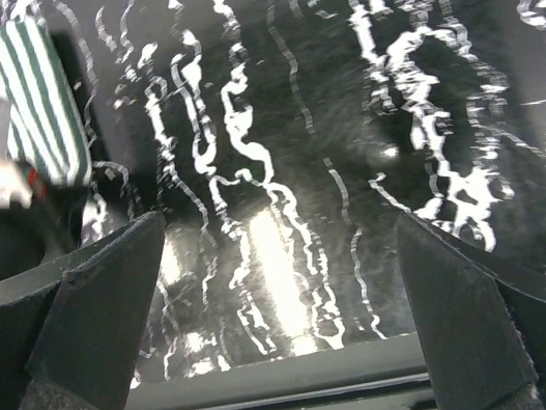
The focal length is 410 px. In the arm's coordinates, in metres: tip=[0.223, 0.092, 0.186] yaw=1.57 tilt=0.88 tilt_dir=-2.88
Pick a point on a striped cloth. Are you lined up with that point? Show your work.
Striped cloth: at (15, 58)
Spot straight below the gripper: (350, 189)
Offset right in the image ≈ -0.314 m
Offset up in the image ≈ 0.124 m
Image right, in the arm's axes = (cos(yaw), sin(yaw)) = (cos(1.57), sin(1.57)) = (0.001, 1.000)
Image up, in the arm's axes = (-sin(yaw), cos(yaw)) = (-1.000, 0.001)
Move = offset right × image right + offset up × image up = -0.314 × (0.001, 1.000) + 0.124 × (-1.000, 0.001) = (-0.124, -0.314) m
Target = tip + move = (0.223, 0.092) + (-0.124, -0.314) = (0.099, -0.222) m
Distance to move = √((-0.124)² + (-0.314)²) = 0.338 m
Lined up (within 0.02 m)? 0.338 ≥ 0.02, so no
